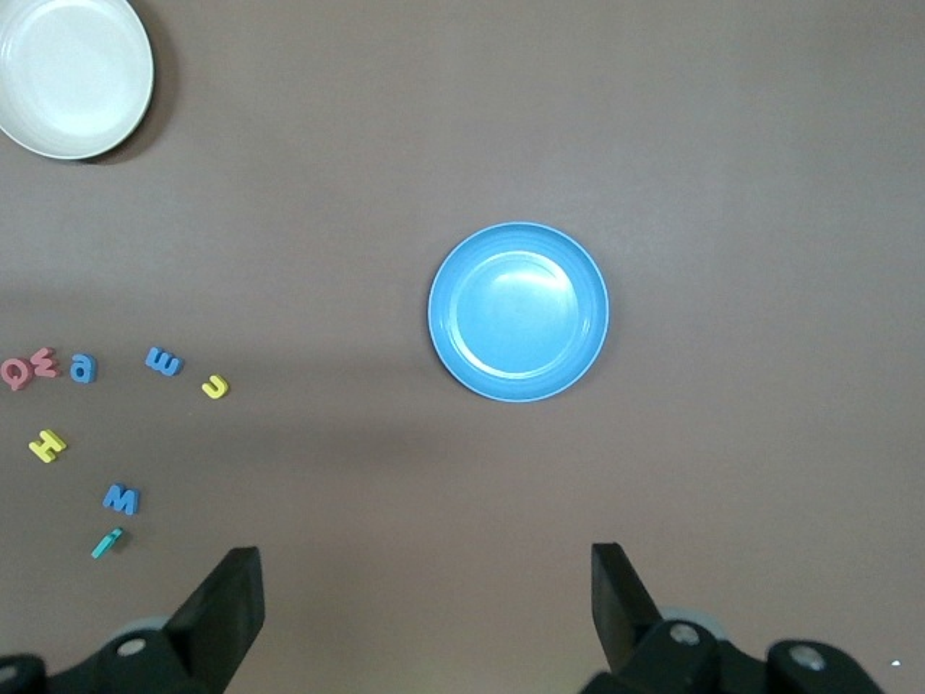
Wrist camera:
| the blue plate breadth | 8 inches |
